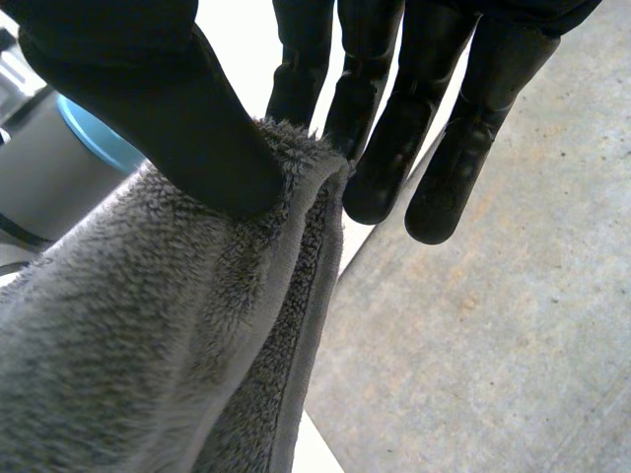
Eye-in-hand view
Less than 160 cm from the camera: is that where point (506, 325) is?
Yep
Where along the depth axis is point (406, 453), counting from the camera? Tell me briefly.
Looking through the camera, point (406, 453) is about 68.8 cm away.
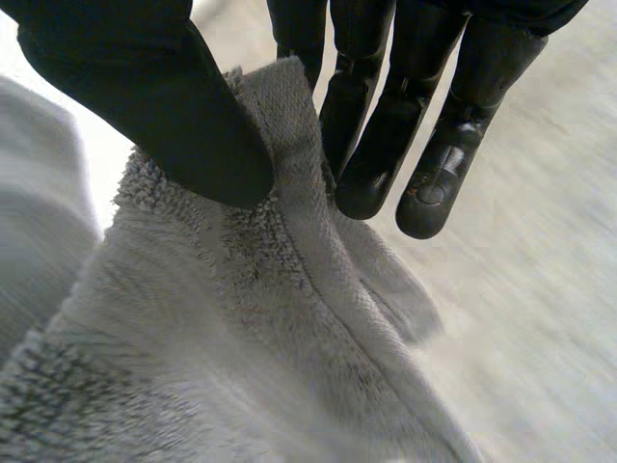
Less than 80 cm from the camera: is that where point (519, 283) is?
Yep
Where along the depth axis is point (526, 360), counting from the camera? Tell me briefly.
Looking through the camera, point (526, 360) is about 49.7 cm away.
